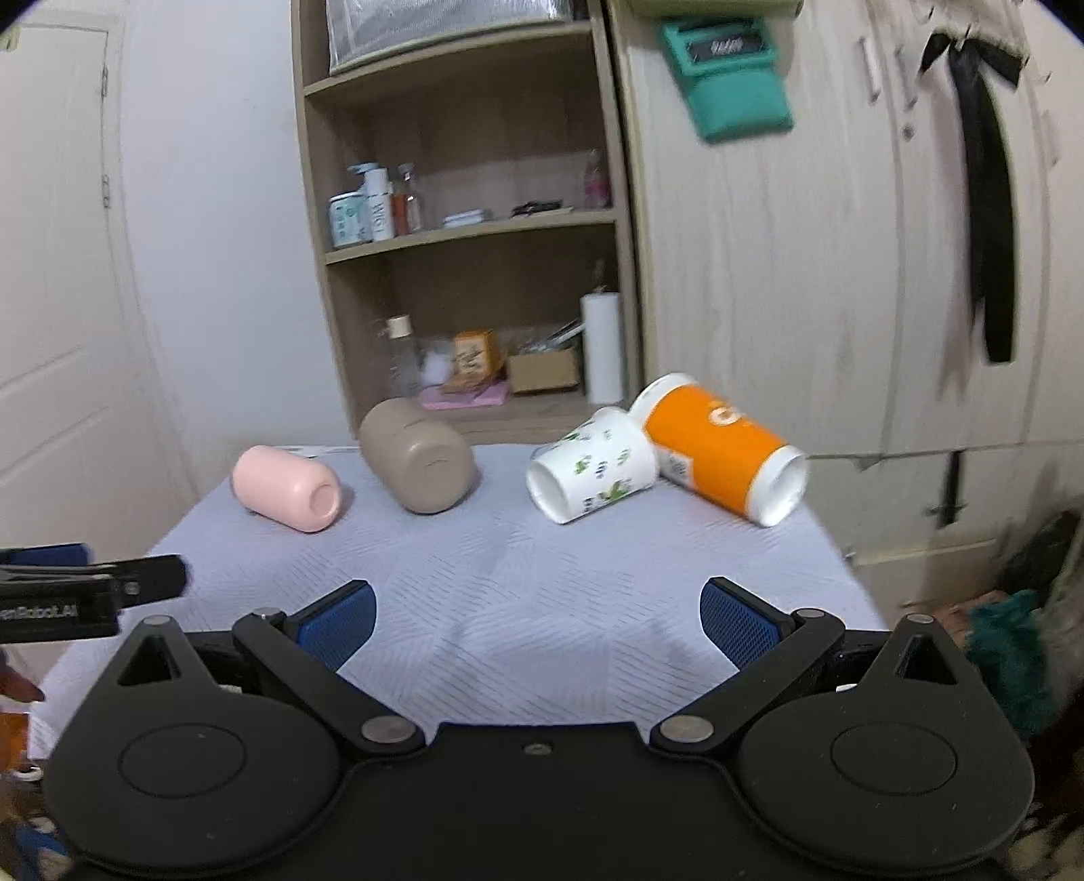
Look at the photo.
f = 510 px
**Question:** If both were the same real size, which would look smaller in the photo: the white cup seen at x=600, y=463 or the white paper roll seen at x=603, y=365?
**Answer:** the white paper roll

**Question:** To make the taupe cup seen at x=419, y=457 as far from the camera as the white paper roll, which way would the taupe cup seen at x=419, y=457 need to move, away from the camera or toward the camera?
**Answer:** away from the camera

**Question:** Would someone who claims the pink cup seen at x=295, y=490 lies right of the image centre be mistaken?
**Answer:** yes

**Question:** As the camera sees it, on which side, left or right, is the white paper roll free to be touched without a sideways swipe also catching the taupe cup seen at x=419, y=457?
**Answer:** right

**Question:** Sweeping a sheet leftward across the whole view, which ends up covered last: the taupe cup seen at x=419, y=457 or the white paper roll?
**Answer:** the taupe cup

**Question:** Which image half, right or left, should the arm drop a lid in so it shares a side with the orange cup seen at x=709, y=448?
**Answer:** right

